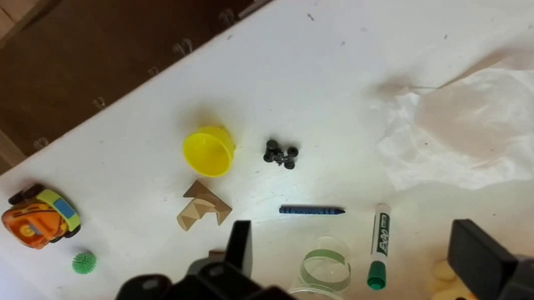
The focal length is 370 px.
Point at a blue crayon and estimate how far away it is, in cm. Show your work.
Location: (286, 210)
Endpoints: (279, 209), (345, 211)
Span in pixels = sqrt((345 - 279)**2 + (211 - 209)**2) = 66 px
True span ~ 8.7 cm
Distance from the camera = focal length * true span / span in pixels = 370 * 8.7 / 66 = 48.8 cm
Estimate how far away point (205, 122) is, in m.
0.445
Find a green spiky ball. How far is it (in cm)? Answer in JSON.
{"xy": [84, 261], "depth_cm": 65.9}
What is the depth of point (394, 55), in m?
0.347
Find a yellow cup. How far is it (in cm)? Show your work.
Location: (208, 145)
Endpoints: (196, 131), (225, 172)
Span in pixels = sqrt((225 - 196)**2 + (172 - 131)**2) = 50 px
True span ~ 5.9 cm
Distance from the camera = focal length * true span / span in pixels = 370 * 5.9 / 50 = 43.7 cm
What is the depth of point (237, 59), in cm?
38.7
